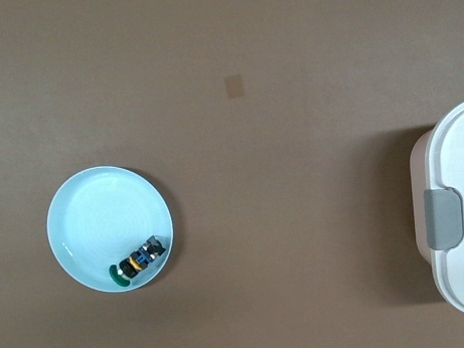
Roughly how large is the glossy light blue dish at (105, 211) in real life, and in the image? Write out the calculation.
True size ≈ 18.5 cm
Opposite edges: (47, 229), (172, 229)
Apparent size = 172 - 47 = 125 px
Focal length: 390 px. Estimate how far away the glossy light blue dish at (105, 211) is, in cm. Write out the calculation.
Depth = focal length × true size / apparent size = 390 × 18.5 / 125 = 57.7 cm
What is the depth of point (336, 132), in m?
0.542
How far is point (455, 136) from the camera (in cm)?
39.1
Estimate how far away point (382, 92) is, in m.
0.532
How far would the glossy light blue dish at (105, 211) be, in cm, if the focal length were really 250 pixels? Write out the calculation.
Depth = focal length × true size / apparent size = 250 × 18.5 / 125 = 37.0 cm
